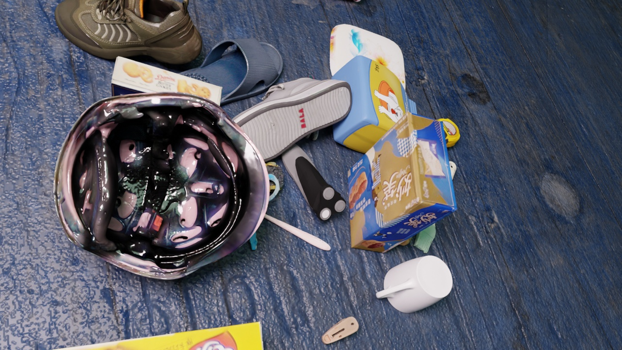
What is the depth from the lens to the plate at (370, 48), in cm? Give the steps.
Edge pixels: (329, 48), (404, 62)
True size parallel to the image plane ≈ 16.8 cm
Size in the image = sqrt((404 - 329)^2 + (62 - 48)^2) = 76 px
Focal length ≈ 450 px
Depth = focal length * true size / size in the image = 450 * 16.8 / 76 = 99.5 cm
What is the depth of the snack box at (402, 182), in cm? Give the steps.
Edge pixels: (406, 112), (406, 241)
True size parallel to the image plane ≈ 20.9 cm
Size in the image = 241 - 112 = 129 px
Depth = focal length * true size / size in the image = 450 * 20.9 / 129 = 72.9 cm
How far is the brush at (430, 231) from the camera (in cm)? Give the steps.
Edge pixels: (456, 166), (418, 249)
True size parallel to the image plane ≈ 17.7 cm
Size in the image = sqrt((456 - 418)^2 + (249 - 166)^2) = 91 px
Depth = focal length * true size / size in the image = 450 * 17.7 / 91 = 87.5 cm
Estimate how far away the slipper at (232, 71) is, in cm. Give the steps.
Edge pixels: (220, 103), (281, 55)
True size parallel to the image plane ≈ 13.6 cm
Size in the image = sqrt((281 - 220)^2 + (103 - 55)^2) = 78 px
Depth = focal length * true size / size in the image = 450 * 13.6 / 78 = 78.5 cm
